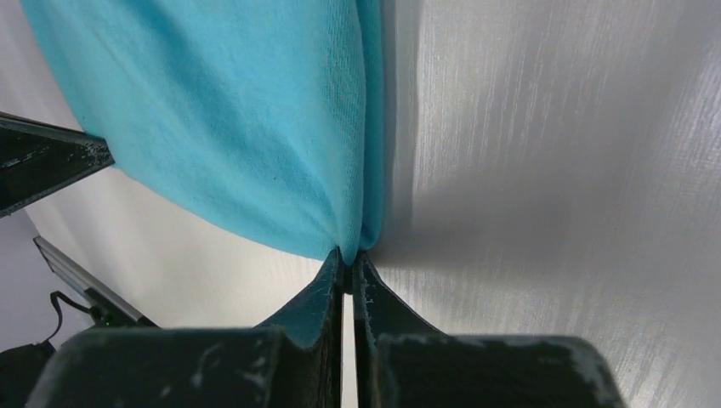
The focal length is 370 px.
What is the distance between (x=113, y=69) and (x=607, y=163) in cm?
21.2

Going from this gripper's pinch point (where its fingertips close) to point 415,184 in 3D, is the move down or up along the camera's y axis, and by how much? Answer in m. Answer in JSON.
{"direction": "up", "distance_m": 0.027}

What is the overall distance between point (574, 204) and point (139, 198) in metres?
0.273

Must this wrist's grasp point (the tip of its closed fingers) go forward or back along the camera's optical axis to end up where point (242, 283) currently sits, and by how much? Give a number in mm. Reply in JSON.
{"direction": "forward", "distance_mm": 75}

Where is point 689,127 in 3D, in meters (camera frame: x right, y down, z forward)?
(0.066, -0.016, 0.073)

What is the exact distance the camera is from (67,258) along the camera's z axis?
1.813ft

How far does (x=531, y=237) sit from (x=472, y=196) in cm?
2.0

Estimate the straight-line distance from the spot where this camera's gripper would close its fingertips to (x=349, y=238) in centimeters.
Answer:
2.3

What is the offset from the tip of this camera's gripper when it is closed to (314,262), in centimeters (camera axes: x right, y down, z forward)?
(-1.7, 0.5, 2.0)

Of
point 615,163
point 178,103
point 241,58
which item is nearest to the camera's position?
point 615,163

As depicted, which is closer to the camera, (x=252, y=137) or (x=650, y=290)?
(x=650, y=290)

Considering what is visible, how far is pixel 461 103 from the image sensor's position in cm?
9.7

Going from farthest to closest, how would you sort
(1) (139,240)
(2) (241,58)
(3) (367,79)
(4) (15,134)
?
(1) (139,240) > (4) (15,134) > (2) (241,58) > (3) (367,79)

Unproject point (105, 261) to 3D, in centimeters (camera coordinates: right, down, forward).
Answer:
(-28.9, 6.2, 41.1)

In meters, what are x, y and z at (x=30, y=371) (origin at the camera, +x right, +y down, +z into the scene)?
(-0.367, 0.183, 0.404)

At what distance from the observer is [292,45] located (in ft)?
0.369

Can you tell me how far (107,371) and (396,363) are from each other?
2.5cm

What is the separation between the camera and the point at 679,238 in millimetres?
82

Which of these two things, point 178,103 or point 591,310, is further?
point 178,103

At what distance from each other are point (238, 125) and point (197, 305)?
203mm

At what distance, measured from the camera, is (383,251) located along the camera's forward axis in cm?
14.0

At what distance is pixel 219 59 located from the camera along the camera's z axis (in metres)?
0.136

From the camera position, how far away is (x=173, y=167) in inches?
7.31

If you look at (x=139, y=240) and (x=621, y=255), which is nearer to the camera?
(x=621, y=255)

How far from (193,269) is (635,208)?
0.260 m

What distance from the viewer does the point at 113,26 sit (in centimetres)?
15.4

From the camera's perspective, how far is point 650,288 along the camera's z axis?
90 millimetres
